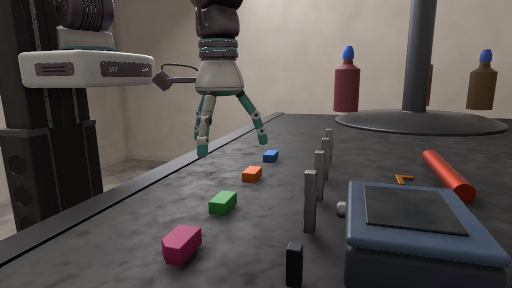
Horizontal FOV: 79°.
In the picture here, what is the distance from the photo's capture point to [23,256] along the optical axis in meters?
0.392

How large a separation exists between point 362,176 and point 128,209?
47.9 cm

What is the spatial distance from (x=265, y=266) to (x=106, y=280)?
0.584ft

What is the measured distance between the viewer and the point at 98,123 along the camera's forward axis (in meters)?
3.507

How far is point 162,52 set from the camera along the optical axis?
3571 mm

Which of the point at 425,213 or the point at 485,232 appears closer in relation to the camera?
the point at 485,232

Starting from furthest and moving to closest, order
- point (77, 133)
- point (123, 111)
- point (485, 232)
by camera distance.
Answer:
point (123, 111) → point (77, 133) → point (485, 232)

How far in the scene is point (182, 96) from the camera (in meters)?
3.613

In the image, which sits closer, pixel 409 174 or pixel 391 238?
pixel 391 238

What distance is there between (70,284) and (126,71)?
0.543m

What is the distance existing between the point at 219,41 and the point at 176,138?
11.262 feet

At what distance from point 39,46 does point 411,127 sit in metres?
1.195

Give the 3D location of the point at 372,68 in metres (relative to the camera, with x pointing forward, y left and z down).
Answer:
(2.955, -1.108, -0.718)

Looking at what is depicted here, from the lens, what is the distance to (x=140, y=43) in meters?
3.631

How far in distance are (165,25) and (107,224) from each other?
344.1cm

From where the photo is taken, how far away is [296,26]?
10.105 ft

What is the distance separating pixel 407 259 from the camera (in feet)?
0.966

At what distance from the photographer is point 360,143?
1.015 metres

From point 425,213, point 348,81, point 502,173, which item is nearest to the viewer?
point 425,213

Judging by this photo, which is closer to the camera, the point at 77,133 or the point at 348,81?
the point at 77,133

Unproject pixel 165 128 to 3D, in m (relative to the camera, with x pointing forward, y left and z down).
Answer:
(3.770, 1.098, -0.188)

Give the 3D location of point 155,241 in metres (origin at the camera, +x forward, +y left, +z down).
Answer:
(0.424, 0.137, 0.133)

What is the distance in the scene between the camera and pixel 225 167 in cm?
76.6
